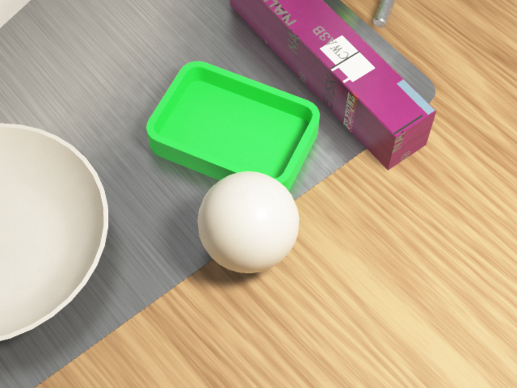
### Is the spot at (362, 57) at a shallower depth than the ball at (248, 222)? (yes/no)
no

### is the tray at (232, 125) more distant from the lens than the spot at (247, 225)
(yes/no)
yes

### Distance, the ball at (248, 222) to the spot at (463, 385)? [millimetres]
172 mm

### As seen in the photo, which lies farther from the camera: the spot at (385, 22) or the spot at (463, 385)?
the spot at (385, 22)

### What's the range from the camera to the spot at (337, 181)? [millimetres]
644 mm

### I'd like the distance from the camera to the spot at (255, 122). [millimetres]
665 mm

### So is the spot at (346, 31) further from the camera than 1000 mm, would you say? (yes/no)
no

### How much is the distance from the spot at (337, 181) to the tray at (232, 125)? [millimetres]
89 mm

